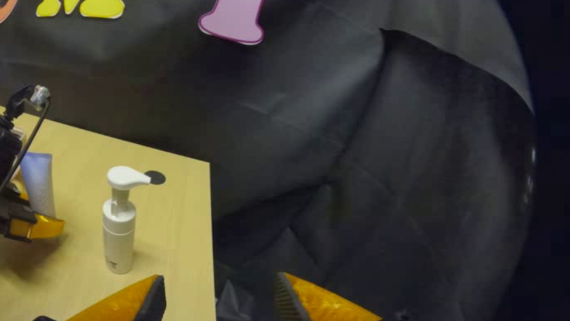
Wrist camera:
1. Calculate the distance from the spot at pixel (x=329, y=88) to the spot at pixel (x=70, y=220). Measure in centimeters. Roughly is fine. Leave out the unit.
81
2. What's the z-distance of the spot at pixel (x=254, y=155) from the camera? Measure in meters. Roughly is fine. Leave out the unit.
0.89
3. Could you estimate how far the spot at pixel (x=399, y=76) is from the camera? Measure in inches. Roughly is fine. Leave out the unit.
31
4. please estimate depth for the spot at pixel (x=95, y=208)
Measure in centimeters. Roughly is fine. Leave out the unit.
44
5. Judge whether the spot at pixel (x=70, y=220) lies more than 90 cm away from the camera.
No.
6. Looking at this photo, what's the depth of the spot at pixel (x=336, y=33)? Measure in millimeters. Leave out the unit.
763
